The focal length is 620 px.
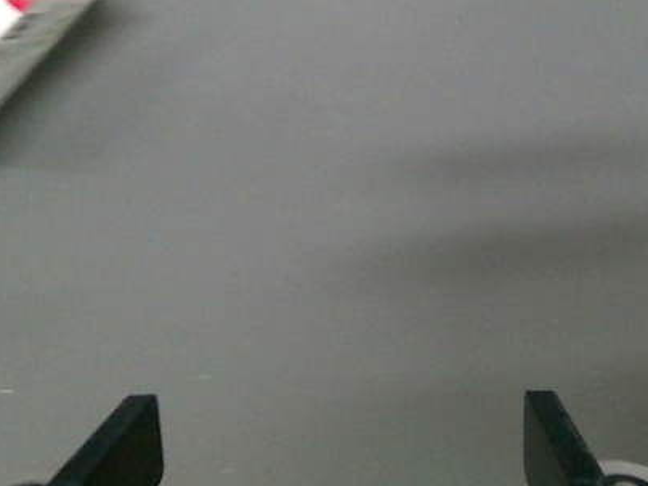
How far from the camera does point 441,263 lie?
22.27 inches

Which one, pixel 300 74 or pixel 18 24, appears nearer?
pixel 18 24

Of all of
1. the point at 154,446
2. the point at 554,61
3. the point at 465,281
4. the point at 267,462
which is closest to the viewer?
the point at 154,446

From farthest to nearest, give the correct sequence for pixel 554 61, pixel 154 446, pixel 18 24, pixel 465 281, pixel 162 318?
1. pixel 162 318
2. pixel 465 281
3. pixel 554 61
4. pixel 18 24
5. pixel 154 446

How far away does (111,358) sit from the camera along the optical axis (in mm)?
635

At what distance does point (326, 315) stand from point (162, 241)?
0.541ft

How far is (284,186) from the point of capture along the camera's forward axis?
1.821ft

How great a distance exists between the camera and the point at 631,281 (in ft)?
1.815

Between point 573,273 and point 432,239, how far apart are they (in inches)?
5.30

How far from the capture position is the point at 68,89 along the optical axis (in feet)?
1.787

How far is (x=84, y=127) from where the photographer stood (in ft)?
1.822

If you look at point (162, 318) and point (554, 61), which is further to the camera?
point (162, 318)

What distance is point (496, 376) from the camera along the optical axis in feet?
1.973

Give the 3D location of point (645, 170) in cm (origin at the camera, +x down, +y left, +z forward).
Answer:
(-6.3, -28.1, 51.6)

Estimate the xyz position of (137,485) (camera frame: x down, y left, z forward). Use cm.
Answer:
(5.3, 4.0, 14.4)

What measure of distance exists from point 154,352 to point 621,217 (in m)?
0.456

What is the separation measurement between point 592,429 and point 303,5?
48.9 centimetres

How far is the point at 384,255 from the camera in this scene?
56.9cm

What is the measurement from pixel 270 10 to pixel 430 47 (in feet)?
0.443

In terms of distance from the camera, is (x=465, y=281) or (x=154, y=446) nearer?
(x=154, y=446)

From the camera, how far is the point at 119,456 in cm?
13.4

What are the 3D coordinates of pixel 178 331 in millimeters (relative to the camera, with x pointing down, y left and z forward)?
(83, 137, 617)

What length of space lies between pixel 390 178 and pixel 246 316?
7.55 inches
